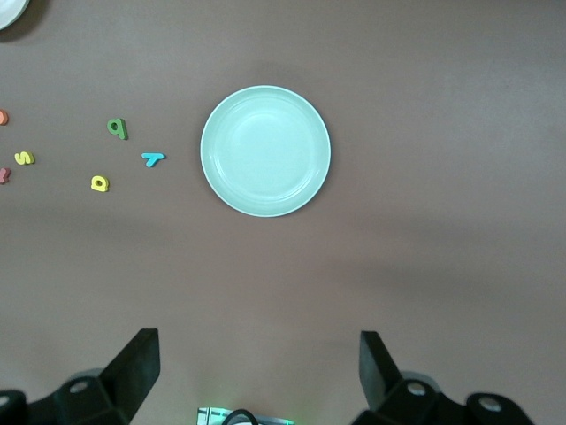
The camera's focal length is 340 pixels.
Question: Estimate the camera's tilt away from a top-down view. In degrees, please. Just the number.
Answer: 14

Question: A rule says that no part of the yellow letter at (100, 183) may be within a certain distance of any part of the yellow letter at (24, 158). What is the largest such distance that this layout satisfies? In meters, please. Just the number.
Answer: 0.097

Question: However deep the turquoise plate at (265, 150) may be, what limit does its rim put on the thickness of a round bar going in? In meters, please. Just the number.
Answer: 0.188

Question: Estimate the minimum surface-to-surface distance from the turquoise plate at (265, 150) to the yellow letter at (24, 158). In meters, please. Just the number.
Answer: 0.285

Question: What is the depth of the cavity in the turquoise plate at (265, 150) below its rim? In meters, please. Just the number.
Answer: 0.018

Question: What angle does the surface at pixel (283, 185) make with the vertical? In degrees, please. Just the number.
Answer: 88

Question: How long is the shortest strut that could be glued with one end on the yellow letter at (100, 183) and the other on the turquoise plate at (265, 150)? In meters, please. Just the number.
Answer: 0.168

